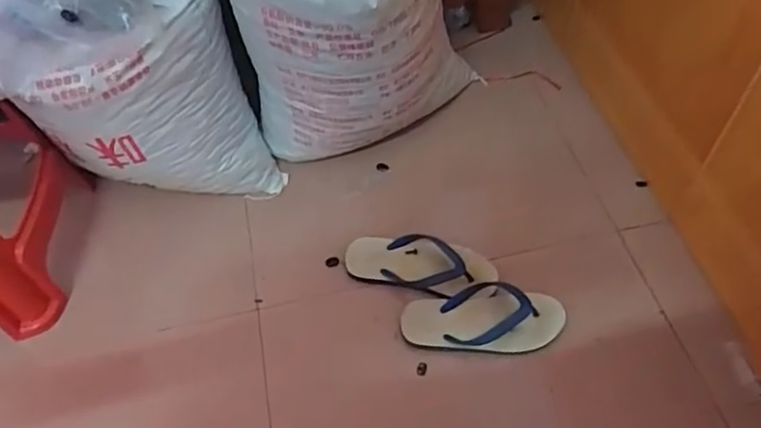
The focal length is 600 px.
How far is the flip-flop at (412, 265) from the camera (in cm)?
96.0
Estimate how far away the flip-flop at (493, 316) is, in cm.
90.1
